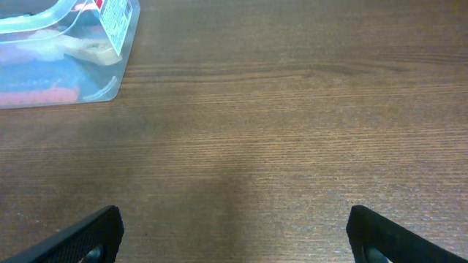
[INFO] lateral and vertical end effector move to the container at (67,36): Left: 12.4 cm; up: 6.2 cm.
[INFO] measured depth of the container at (67,36): 17.6 cm.
